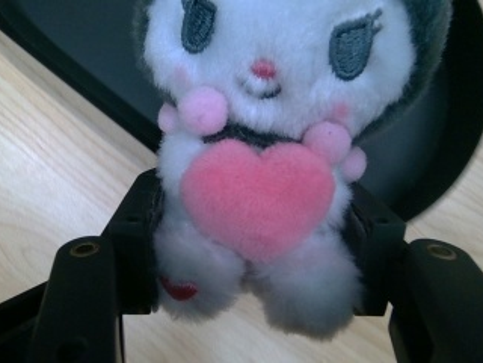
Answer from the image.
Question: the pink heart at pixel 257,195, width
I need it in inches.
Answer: 1.0 in

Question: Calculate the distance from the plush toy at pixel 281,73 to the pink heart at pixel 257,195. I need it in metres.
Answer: 0.022 m

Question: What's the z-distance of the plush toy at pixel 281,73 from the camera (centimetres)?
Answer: 5.8 cm

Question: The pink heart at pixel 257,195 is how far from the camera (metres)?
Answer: 0.059 m

